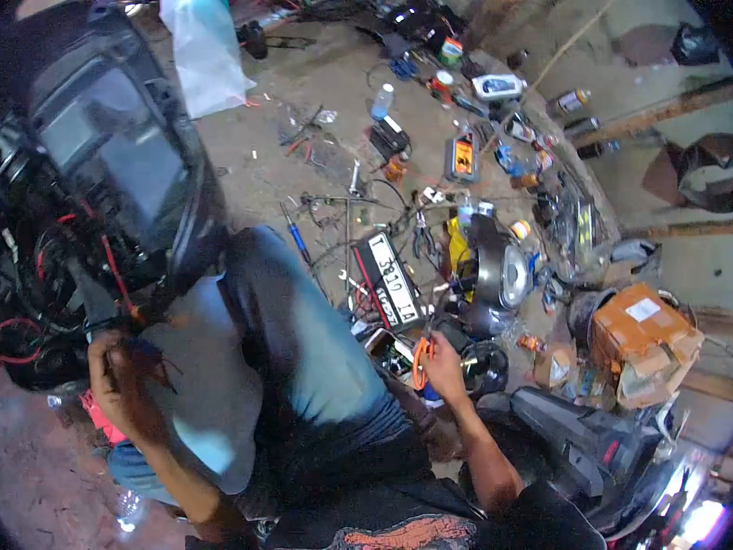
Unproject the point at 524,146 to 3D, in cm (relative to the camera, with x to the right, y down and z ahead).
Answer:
(66.3, -53.6, 95.0)

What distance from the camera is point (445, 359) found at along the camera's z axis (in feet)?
1.58

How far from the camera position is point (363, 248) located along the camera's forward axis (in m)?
0.86

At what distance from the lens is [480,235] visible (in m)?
0.76

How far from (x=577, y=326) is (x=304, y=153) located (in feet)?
4.15

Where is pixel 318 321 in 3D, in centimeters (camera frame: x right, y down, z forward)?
(-6.7, 6.6, 39.0)

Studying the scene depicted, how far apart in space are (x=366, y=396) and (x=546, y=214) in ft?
3.38

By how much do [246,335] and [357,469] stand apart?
0.31 metres

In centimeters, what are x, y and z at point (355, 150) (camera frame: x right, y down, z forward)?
(-3.6, -42.3, 89.2)

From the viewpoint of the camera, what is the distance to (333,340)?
15.66 inches

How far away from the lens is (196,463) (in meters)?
0.27

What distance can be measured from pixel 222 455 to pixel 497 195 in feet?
3.76

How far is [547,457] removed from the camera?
44.4 centimetres

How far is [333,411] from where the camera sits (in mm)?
413

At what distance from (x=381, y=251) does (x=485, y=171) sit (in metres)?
0.55

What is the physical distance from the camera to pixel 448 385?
438 mm

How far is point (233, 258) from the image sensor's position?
1.188 feet
